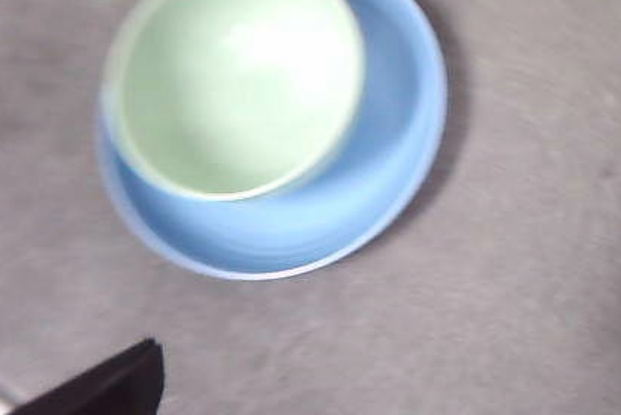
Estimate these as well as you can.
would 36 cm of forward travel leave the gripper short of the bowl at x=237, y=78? No.
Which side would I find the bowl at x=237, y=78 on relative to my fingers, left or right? left
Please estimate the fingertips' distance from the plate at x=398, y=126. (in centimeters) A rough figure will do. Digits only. 26
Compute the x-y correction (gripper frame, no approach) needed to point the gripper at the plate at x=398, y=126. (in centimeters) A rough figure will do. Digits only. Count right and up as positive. (-1, -3)
